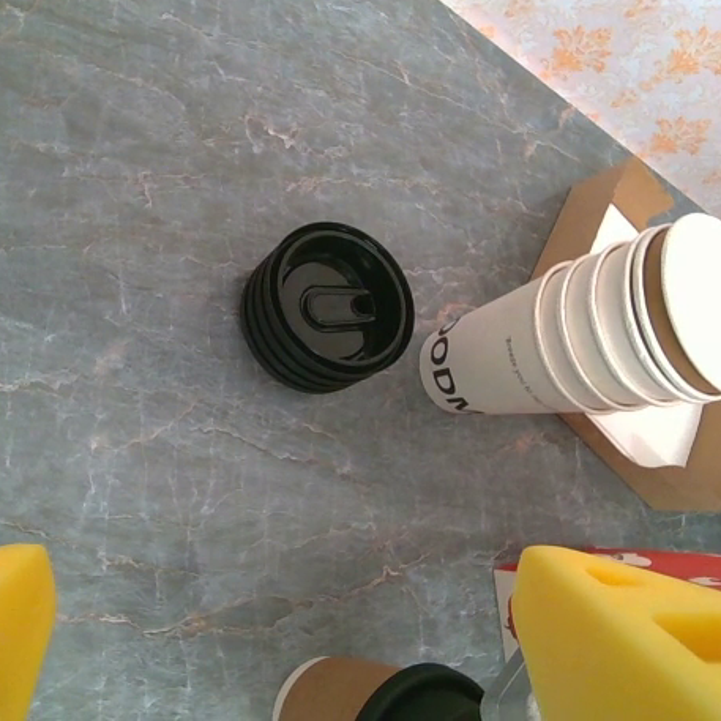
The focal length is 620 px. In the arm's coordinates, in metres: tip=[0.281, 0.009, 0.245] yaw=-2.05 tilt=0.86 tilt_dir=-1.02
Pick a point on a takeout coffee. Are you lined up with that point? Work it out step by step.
Takeout coffee: pixel (385, 693)
Going straight down, the gripper lands at: (36, 529)
Offset right in the picture ≈ 0.131 m
Offset up in the picture ≈ -0.067 m
Picture right, in the arm's axes = (cos(yaw), sin(yaw)) = (cos(-2.05), sin(-2.05)) = (-0.461, -0.887)
Picture up, in the arm's axes = (-sin(yaw), cos(yaw)) = (0.887, -0.461)
Move = offset right · picture right + offset up · picture up = 0.131 · (-0.461, -0.887) + (-0.067) · (0.887, -0.461) = (-0.120, -0.085) m
New position = tip + move = (0.281, 0.009) + (-0.120, -0.085) = (0.161, -0.076) m
Length of the move = √((-0.120)² + (-0.085)²) = 0.147 m
Lined up (within 0.02 m)? 0.147 ≥ 0.02, so no
